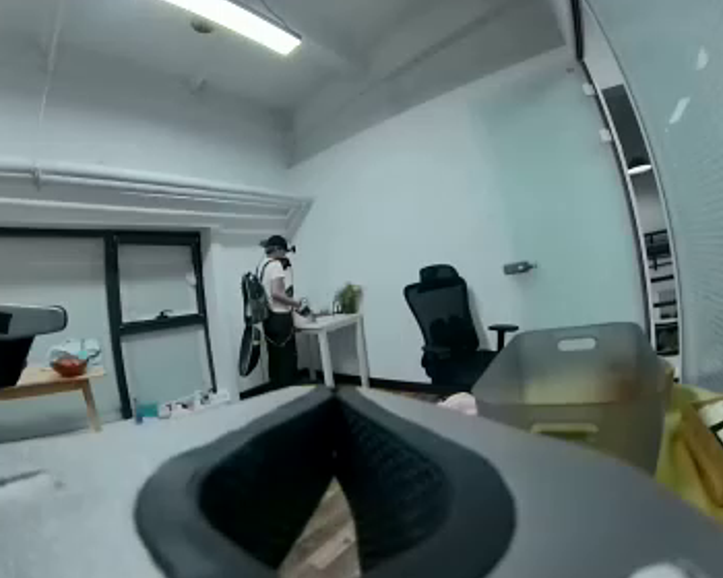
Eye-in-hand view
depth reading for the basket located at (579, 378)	0.61 metres
